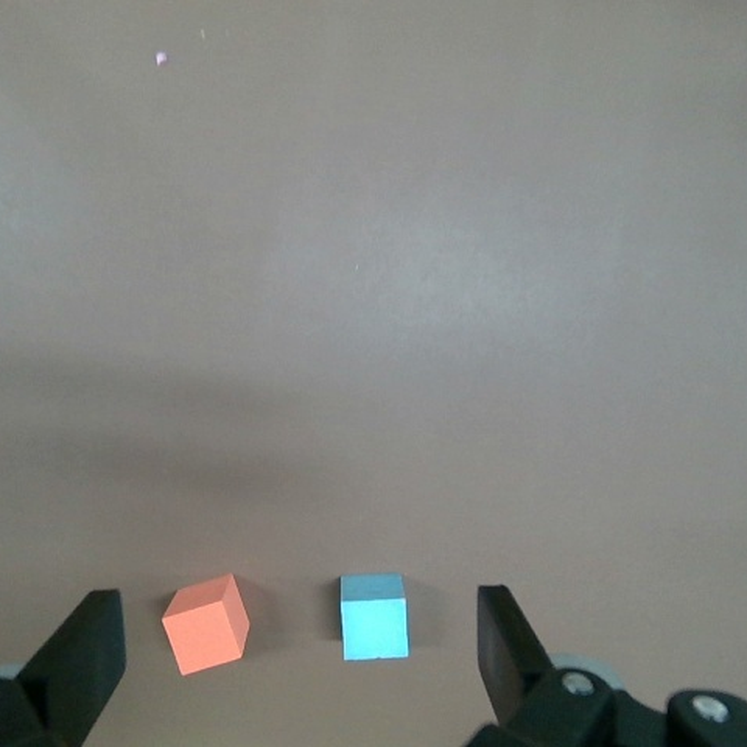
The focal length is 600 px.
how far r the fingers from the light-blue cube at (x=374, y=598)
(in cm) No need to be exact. Distance is 43 centimetres.
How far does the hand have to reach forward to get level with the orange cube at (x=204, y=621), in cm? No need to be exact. Around 37 centimetres forward.
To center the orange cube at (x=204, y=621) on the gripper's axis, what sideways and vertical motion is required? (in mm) Go 112 millimetres to the left and 212 millimetres down.
